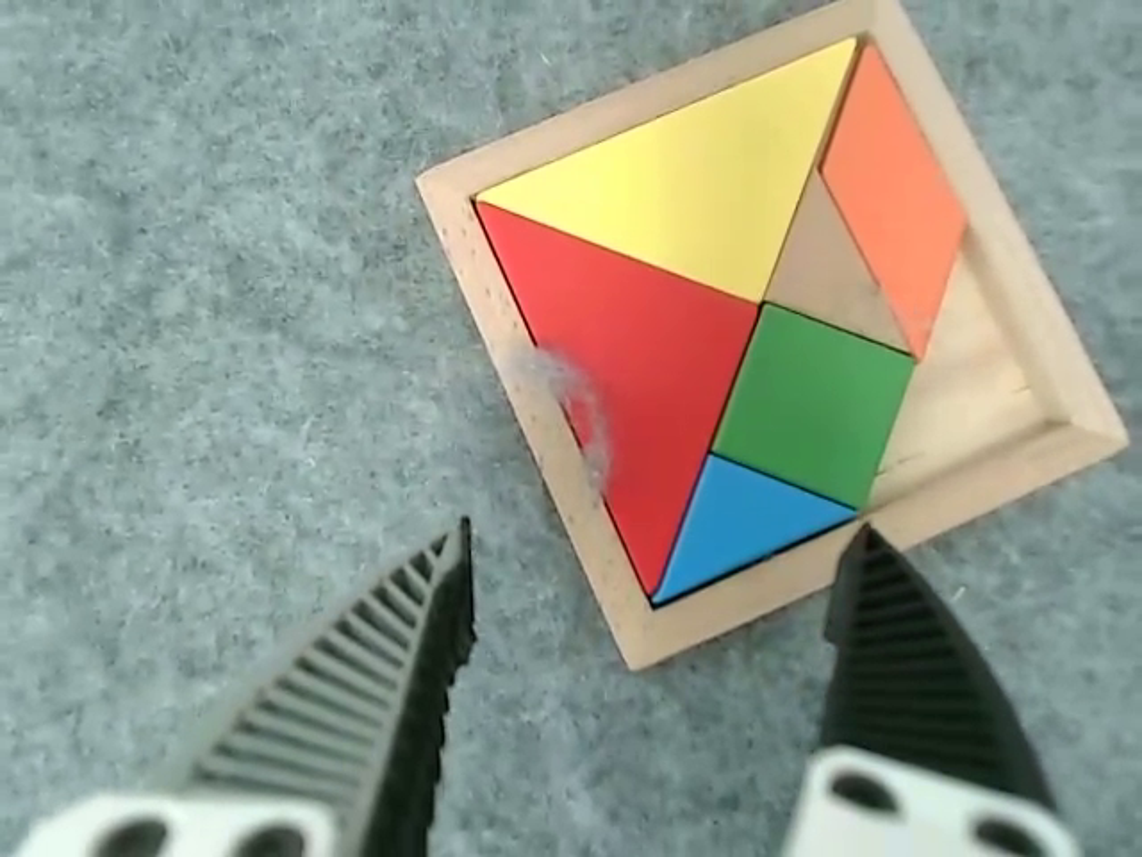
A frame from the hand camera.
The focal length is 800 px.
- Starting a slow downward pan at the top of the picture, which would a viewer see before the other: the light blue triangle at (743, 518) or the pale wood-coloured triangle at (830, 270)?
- the pale wood-coloured triangle
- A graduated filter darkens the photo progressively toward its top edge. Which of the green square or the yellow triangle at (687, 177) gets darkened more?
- the yellow triangle
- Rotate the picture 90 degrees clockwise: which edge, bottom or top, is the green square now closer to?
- bottom
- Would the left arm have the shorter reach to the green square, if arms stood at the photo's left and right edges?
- no
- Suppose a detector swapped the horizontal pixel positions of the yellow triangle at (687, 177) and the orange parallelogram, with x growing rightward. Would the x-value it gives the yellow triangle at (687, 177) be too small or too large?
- too large
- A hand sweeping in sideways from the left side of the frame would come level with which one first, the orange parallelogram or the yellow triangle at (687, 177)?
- the yellow triangle
